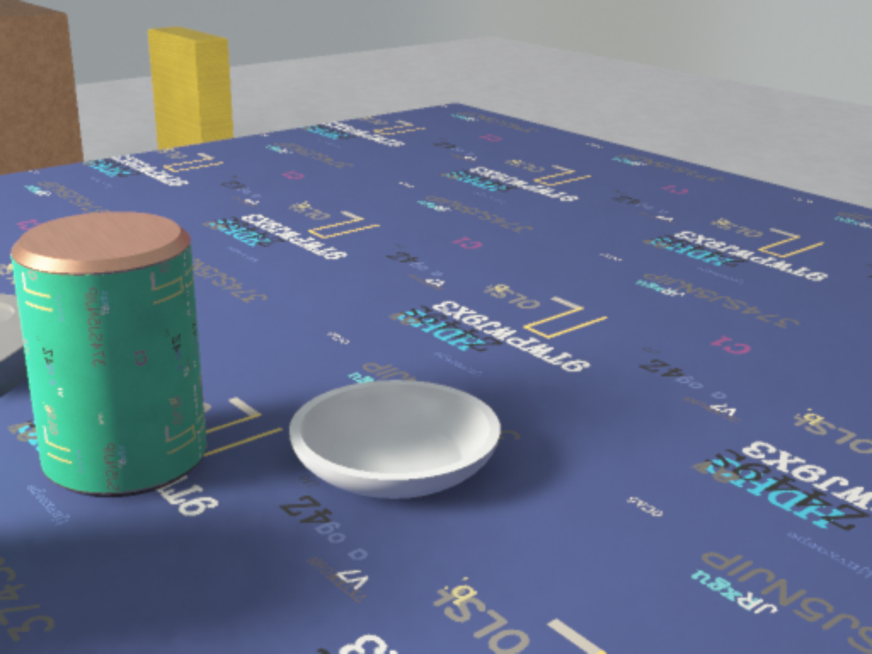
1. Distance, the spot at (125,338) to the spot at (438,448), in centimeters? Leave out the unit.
15.6
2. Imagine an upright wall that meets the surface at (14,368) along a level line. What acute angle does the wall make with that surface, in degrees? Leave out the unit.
0
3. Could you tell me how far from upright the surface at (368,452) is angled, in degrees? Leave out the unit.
90
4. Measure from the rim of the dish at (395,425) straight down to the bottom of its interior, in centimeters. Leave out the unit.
1.7
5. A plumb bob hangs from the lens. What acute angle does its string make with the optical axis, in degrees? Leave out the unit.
67
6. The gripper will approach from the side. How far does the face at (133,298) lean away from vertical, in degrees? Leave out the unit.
0
